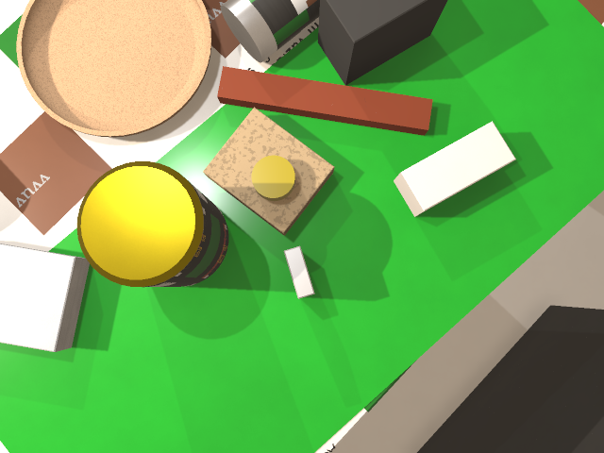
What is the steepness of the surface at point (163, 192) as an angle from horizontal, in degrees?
approximately 0 degrees
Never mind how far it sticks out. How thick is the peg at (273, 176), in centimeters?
approximately 3 centimetres
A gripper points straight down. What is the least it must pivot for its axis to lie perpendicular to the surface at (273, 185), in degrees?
approximately 0 degrees
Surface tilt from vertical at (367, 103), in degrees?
approximately 90 degrees
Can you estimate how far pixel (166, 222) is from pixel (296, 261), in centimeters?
approximately 10 centimetres
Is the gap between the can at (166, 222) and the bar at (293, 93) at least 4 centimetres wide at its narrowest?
yep
